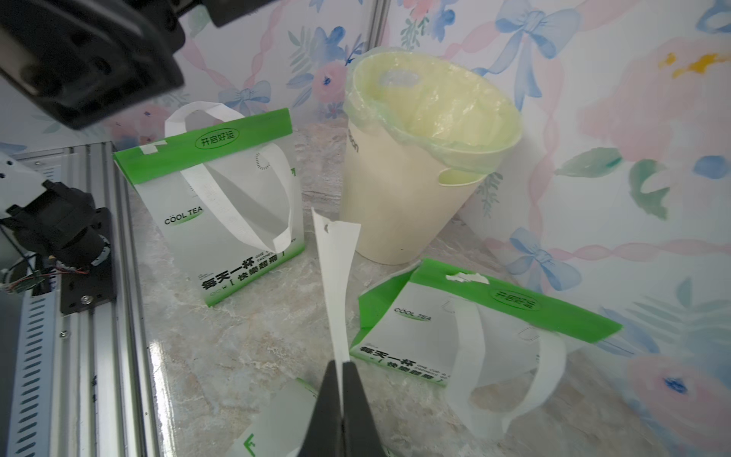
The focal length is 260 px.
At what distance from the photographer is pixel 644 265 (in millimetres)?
418

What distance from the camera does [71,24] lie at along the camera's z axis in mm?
79

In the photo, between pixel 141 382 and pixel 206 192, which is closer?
pixel 206 192

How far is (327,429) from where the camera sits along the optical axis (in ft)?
0.21

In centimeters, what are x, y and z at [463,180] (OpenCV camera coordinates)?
(16.2, -6.4, 36.4)

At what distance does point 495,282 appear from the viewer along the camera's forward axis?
232mm

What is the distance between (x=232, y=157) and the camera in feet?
1.07

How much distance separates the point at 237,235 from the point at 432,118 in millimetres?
426

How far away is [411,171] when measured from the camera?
1.138 ft

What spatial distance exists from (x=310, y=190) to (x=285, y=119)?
30.2 centimetres

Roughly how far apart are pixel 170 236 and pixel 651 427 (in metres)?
0.86

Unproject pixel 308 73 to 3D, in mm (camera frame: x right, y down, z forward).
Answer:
(-123, -430, 759)

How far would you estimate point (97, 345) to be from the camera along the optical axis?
388 mm

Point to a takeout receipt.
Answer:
(336, 272)

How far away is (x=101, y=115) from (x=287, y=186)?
226 millimetres

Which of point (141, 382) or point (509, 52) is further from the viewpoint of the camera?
point (509, 52)

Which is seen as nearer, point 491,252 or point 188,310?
point 188,310

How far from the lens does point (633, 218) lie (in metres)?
0.41
